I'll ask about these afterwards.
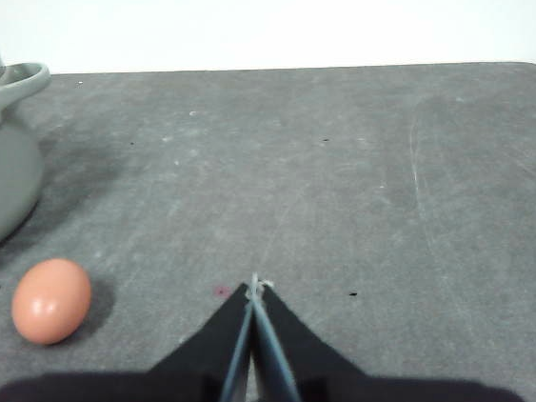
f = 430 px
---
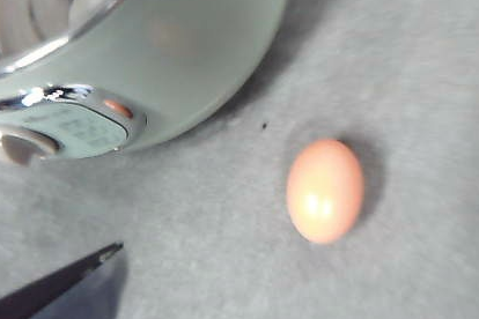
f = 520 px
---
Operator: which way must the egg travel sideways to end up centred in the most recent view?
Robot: left
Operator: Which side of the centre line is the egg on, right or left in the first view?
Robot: left
